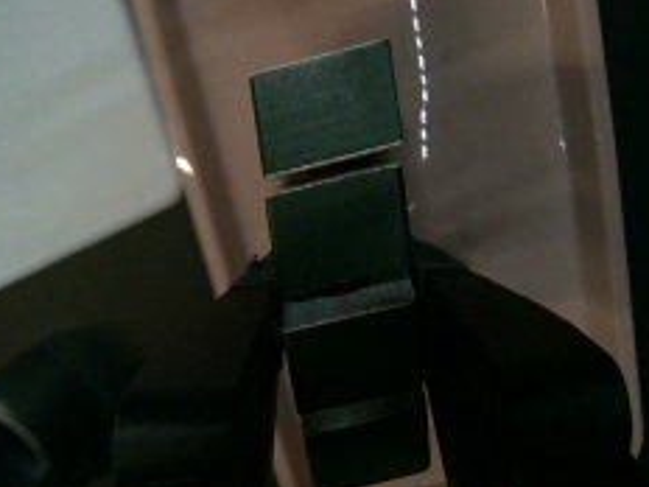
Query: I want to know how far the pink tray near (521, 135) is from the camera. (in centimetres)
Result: ~17.0 centimetres.
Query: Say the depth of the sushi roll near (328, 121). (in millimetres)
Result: ~98 millimetres.
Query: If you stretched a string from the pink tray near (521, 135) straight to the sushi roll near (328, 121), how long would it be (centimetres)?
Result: ~10.6 centimetres.
